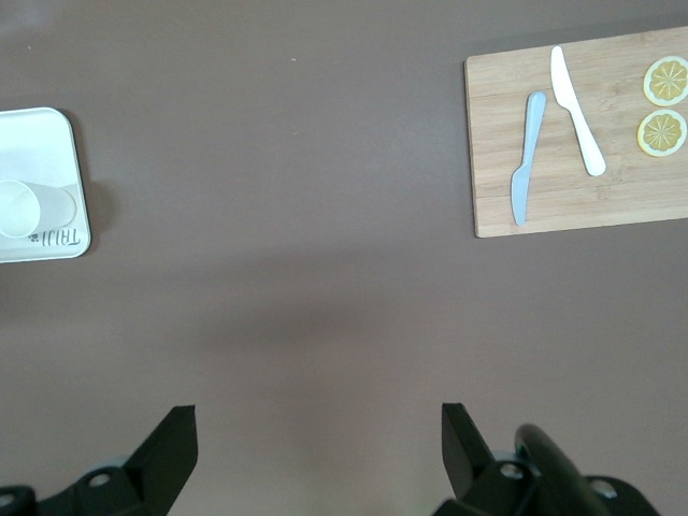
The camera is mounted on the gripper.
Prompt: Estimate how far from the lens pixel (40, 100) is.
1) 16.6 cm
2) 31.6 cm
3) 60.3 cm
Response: 3

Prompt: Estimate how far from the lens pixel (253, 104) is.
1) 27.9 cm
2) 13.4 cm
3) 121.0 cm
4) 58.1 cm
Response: 4

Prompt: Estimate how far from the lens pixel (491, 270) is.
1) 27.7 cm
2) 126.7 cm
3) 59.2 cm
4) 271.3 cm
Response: 3

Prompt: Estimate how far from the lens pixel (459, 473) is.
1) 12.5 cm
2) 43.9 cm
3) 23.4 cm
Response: 1

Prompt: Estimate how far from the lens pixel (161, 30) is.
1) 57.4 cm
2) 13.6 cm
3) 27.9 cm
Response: 1

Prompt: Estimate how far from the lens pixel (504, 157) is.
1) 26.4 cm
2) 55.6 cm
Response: 2

